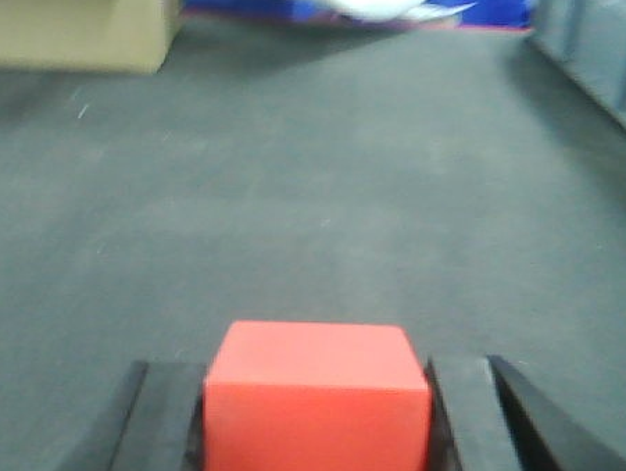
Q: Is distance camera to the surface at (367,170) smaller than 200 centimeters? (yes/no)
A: yes
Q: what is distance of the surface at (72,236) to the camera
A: 66.7 centimeters
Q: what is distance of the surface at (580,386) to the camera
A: 51.7 centimeters
